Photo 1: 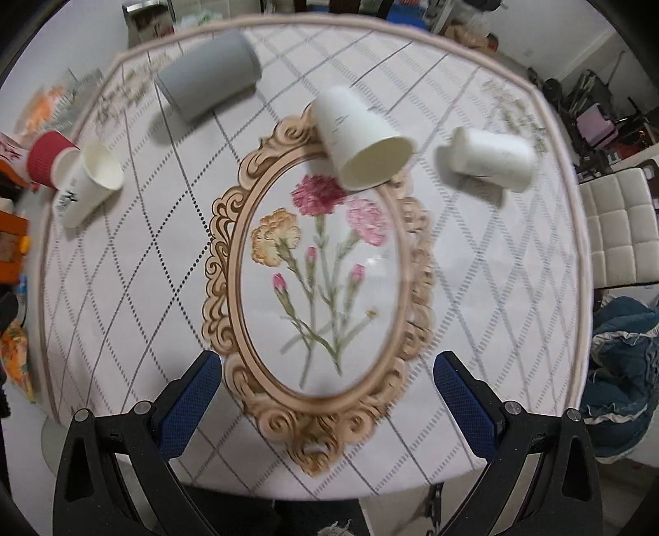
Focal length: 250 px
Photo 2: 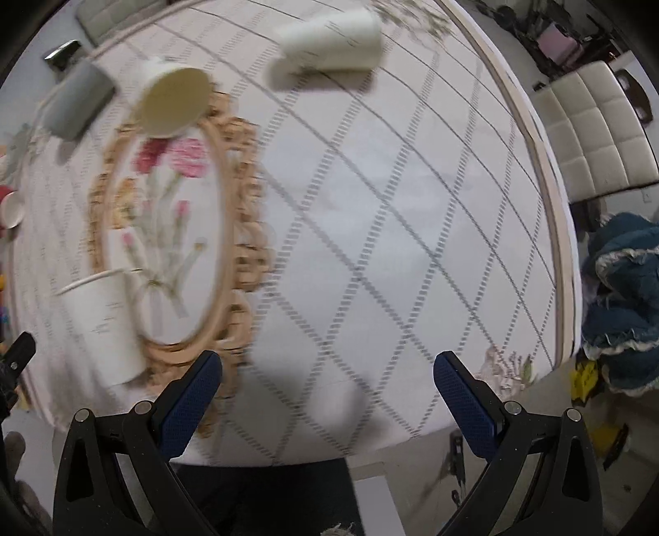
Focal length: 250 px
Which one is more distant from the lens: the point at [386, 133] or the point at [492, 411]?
In terms of distance to the camera, between the point at [386, 133] and the point at [492, 411] the larger belongs to the point at [386, 133].
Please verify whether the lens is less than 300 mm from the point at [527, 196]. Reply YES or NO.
YES.
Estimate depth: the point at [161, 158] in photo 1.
The distance between the lens and the point at [161, 158] in photo 1 is 203 mm.
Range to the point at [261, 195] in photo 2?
The camera sees the point at [261, 195] in photo 2 at a depth of 185 mm.
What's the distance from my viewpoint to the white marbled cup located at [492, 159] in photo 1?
The camera sees the white marbled cup located at [492, 159] in photo 1 at a depth of 181 mm.
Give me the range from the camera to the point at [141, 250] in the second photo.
From the lens, the point at [141, 250] in the second photo is about 183 mm away.
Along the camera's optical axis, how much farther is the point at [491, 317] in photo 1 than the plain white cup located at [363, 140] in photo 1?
From the viewpoint, the point at [491, 317] in photo 1 is farther than the plain white cup located at [363, 140] in photo 1 by approximately 58 mm.
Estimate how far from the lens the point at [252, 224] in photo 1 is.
The point at [252, 224] in photo 1 is at a depth of 204 mm.
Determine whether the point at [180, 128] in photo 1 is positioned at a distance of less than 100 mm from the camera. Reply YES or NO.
NO.
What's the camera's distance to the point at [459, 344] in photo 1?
Seen from the camera, the point at [459, 344] in photo 1 lies at a depth of 209 mm.
